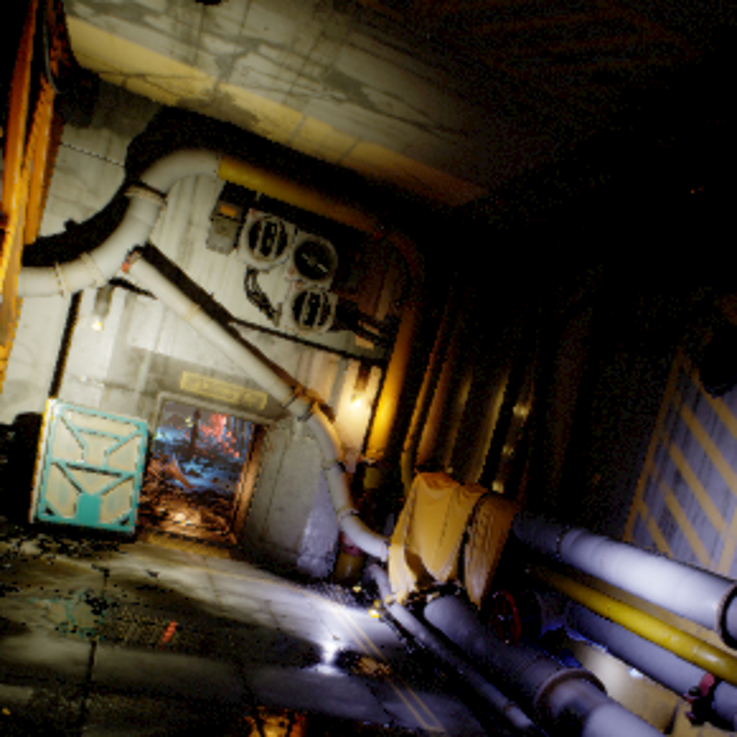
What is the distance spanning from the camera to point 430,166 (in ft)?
44.6

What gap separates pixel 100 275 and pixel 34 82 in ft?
9.59

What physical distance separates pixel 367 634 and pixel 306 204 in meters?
7.40

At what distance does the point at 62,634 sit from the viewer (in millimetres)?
8363

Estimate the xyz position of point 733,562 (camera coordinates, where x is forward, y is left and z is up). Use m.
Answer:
(8.17, -3.91, -2.08)

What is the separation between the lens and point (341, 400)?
49.2 ft

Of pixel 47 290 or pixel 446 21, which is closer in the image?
pixel 446 21

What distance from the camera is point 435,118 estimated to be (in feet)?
38.3

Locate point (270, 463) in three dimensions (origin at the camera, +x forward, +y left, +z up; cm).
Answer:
(1528, 178, -187)

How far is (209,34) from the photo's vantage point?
11.4m

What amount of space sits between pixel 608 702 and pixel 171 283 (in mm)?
9746

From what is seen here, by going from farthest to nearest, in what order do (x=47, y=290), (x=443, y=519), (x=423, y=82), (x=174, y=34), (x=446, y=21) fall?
(x=47, y=290), (x=443, y=519), (x=174, y=34), (x=423, y=82), (x=446, y=21)

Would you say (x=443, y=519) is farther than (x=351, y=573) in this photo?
No

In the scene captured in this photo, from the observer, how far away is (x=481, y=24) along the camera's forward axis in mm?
8980

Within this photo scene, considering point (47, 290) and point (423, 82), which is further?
point (47, 290)

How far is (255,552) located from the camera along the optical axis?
15.1 meters

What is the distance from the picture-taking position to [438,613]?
11.9m

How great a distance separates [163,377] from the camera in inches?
578

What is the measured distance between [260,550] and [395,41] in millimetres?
8978

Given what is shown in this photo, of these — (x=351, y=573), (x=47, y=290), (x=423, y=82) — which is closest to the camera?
(x=423, y=82)

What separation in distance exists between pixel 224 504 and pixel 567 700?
12.9m

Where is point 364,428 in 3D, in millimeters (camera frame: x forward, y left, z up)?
(15093, 35, -1194)

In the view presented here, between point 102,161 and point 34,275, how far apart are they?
2350 millimetres
